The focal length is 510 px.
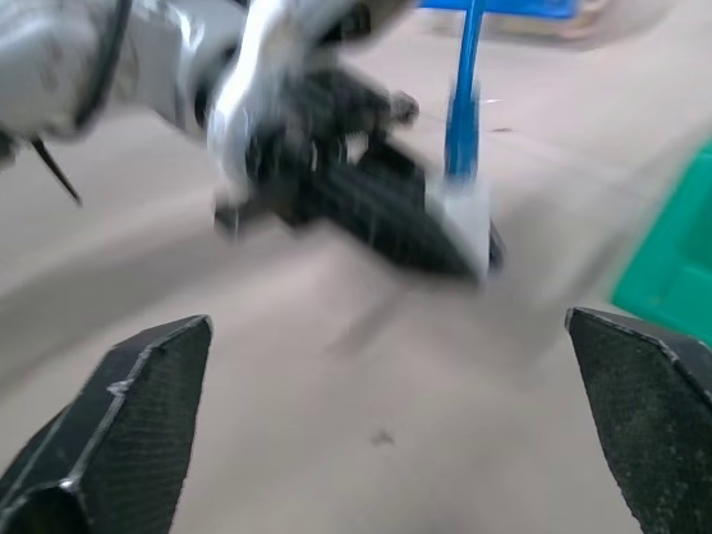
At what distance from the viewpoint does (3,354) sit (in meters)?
0.25

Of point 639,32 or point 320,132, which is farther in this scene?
point 639,32

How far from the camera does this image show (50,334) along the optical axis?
254mm

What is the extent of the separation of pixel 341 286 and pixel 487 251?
10.3 centimetres

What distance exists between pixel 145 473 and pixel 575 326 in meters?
0.08

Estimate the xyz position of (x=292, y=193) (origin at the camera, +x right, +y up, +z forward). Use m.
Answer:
(-0.024, 0.027, 0.188)

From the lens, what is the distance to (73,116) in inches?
8.63

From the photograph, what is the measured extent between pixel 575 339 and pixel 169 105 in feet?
0.67

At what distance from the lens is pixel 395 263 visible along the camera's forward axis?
17.8 centimetres

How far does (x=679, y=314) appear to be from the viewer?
19.9 cm

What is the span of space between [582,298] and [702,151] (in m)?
0.08

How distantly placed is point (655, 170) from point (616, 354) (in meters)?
0.27

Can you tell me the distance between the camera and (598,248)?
0.26m

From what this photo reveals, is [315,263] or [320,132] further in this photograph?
[315,263]

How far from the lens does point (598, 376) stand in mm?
90

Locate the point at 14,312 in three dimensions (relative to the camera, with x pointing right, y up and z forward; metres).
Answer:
(-0.187, -0.025, 0.269)

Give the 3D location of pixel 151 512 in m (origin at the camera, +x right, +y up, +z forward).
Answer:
(-0.029, -0.035, 0.070)

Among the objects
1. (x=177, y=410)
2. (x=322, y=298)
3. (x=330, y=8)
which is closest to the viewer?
(x=177, y=410)

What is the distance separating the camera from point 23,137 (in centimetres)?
21.9

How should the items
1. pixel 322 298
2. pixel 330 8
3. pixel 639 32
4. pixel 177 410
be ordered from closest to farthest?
pixel 177 410
pixel 330 8
pixel 322 298
pixel 639 32

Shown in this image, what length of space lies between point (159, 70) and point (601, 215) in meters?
0.24

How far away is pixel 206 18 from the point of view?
0.21 m
